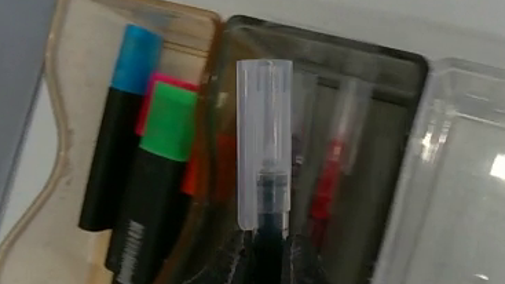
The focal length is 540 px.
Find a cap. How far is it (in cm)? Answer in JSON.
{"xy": [263, 77], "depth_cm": 15.1}
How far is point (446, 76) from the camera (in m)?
0.243
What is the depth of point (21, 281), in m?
0.256
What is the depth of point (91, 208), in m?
0.269
